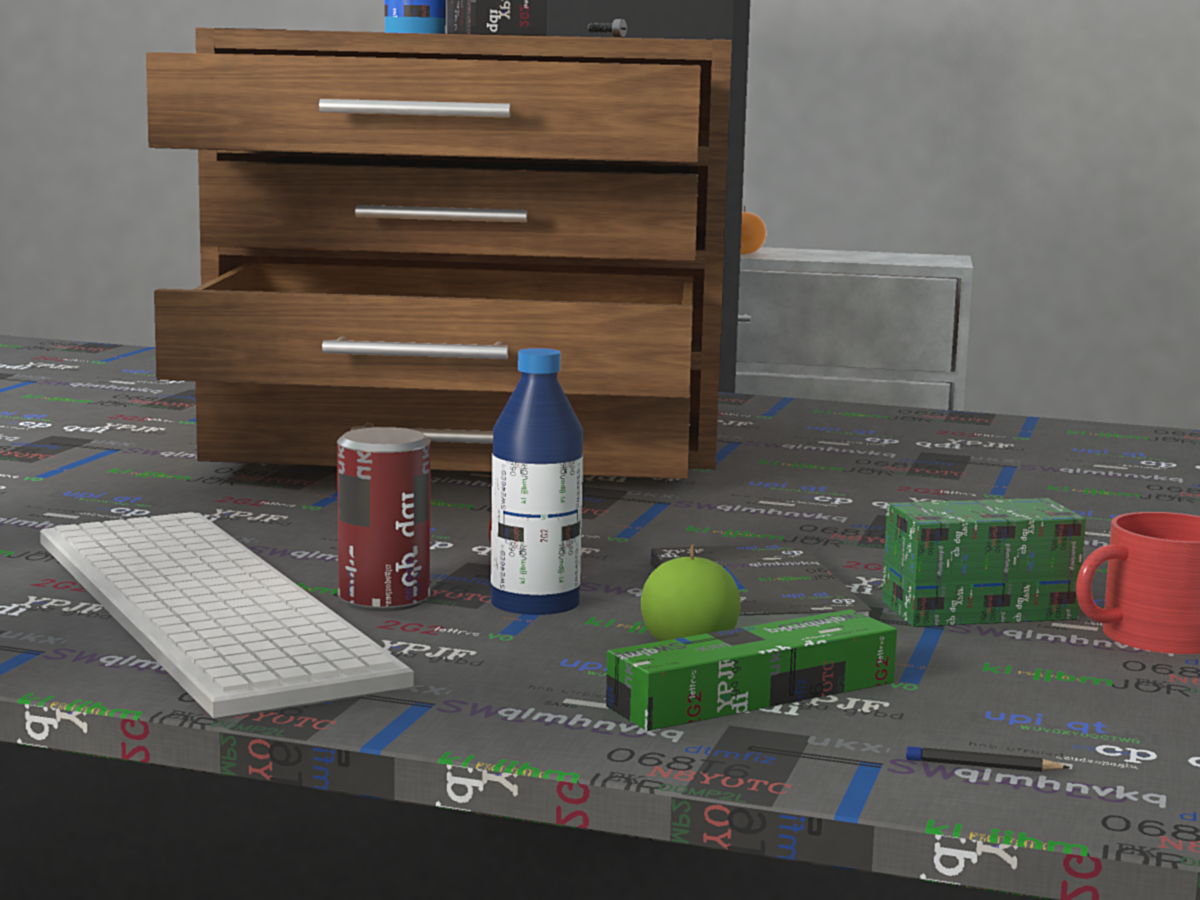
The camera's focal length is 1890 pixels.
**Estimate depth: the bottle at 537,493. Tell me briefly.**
Somewhere near 133 cm.

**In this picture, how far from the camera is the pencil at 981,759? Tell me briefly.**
Close to 108 cm.

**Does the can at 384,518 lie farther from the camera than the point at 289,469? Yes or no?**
No

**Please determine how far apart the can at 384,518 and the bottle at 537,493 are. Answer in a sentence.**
It's about 11 cm.

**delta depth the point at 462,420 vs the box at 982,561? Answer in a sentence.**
That's about 35 cm.

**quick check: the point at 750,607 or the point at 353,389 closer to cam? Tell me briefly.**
The point at 750,607, I think.

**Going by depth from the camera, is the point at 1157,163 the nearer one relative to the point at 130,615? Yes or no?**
No

